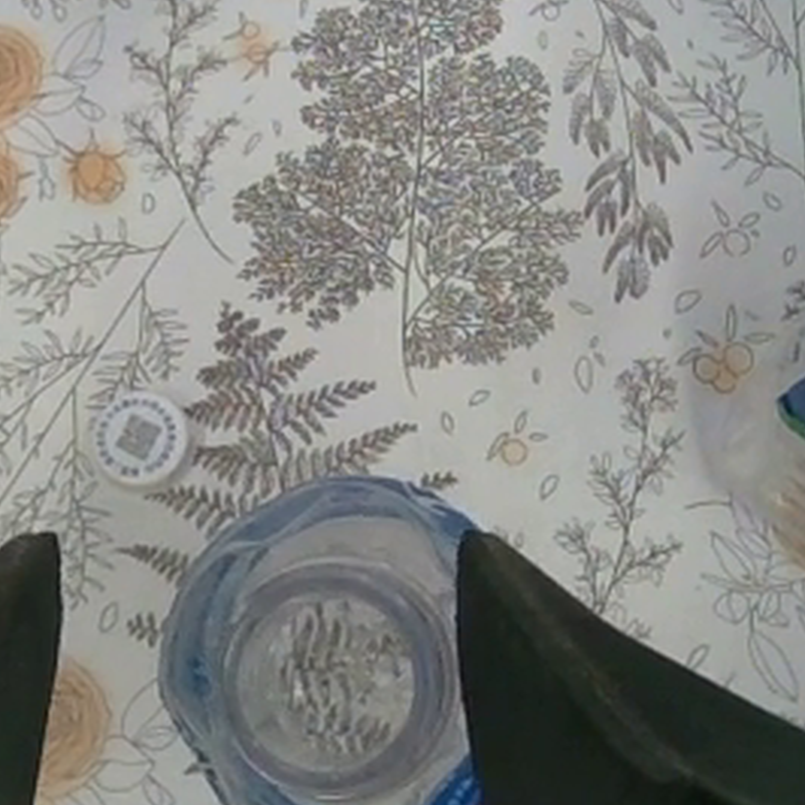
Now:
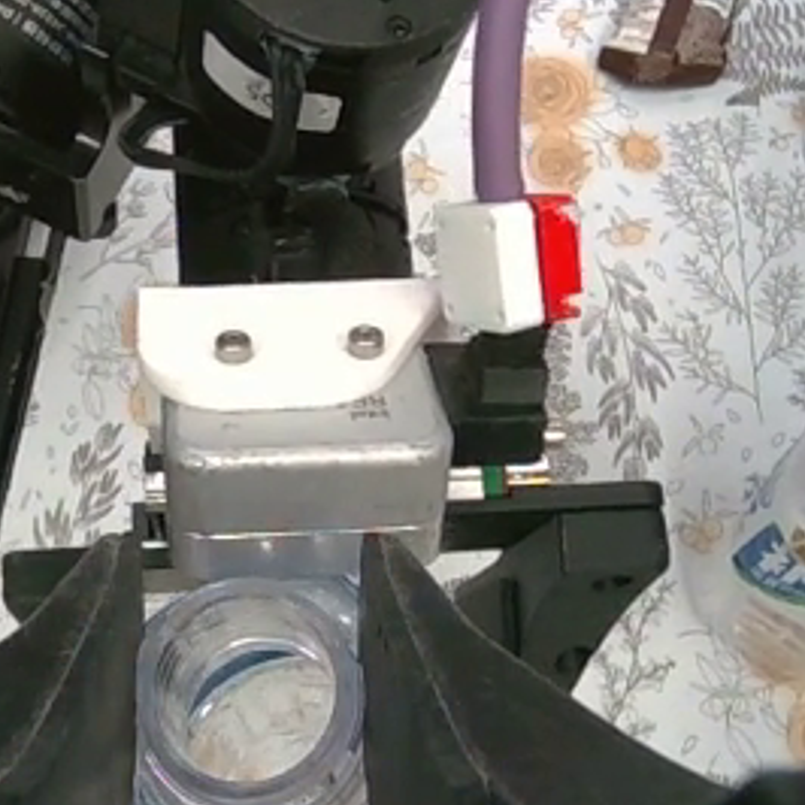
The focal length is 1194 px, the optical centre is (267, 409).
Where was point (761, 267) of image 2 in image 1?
out of view
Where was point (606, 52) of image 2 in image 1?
out of view
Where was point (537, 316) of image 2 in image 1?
moved
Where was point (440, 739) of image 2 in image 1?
on the gripper
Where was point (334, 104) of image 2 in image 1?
out of view
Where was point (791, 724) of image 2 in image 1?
out of view
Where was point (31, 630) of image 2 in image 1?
on the gripper
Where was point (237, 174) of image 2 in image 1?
out of view
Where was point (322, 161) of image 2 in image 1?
out of view
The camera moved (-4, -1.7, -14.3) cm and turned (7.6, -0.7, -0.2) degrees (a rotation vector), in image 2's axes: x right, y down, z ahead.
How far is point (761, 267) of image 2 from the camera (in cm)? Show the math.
In image 1: out of view, so can't triangulate
Estimated depth ≈ 53.4 cm
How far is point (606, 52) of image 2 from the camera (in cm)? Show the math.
In image 1: out of view, so can't triangulate
Estimated depth ≈ 57.4 cm
